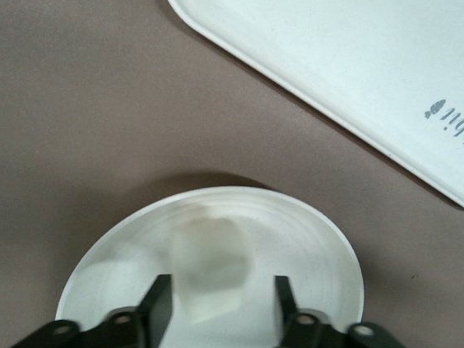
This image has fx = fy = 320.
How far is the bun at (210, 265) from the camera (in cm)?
20.8
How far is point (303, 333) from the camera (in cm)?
10.9
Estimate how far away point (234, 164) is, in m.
0.195
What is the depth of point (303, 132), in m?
0.197
